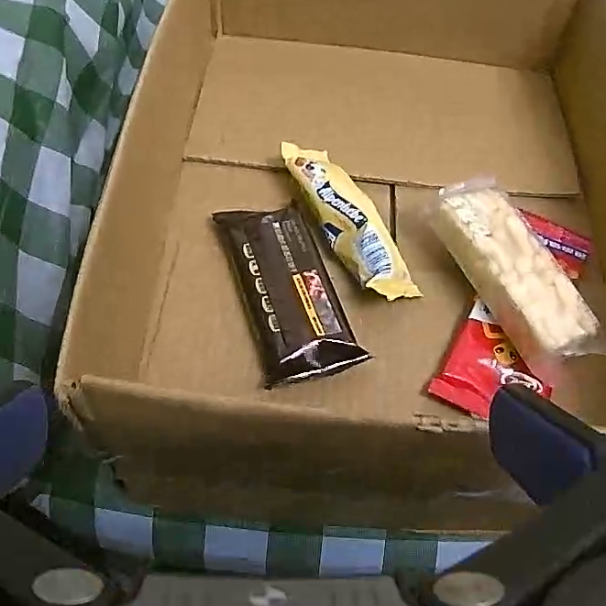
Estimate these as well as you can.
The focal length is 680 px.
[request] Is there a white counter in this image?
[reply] no
[request] Locate the dark brown bar with one point.
[reply] 290,296
[request] Where in the image can you see a yellow bar?
[reply] 352,223
